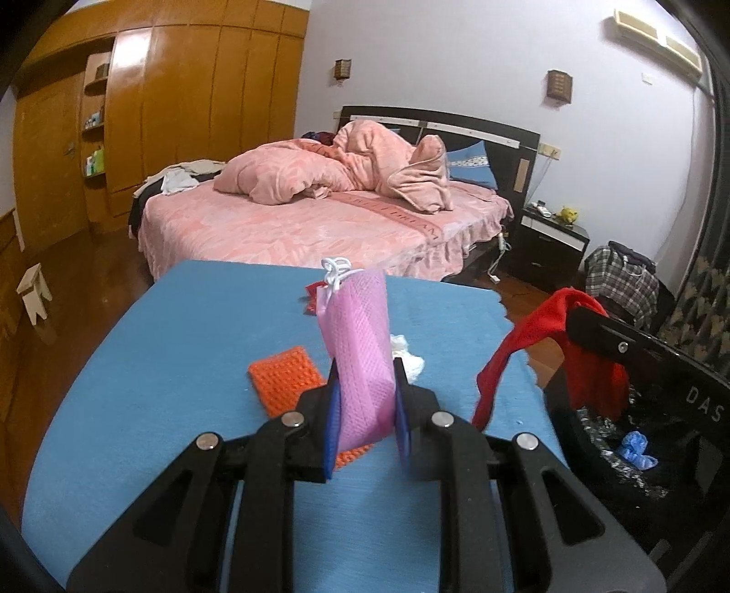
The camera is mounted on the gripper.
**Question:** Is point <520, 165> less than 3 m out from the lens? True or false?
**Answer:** true

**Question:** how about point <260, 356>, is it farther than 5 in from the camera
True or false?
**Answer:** true

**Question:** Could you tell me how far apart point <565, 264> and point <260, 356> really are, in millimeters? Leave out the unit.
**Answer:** 1828

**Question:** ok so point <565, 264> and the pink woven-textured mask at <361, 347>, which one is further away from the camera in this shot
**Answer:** point <565, 264>

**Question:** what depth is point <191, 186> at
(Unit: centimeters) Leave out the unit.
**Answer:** 113.5

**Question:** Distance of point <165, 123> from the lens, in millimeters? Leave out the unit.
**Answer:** 1753

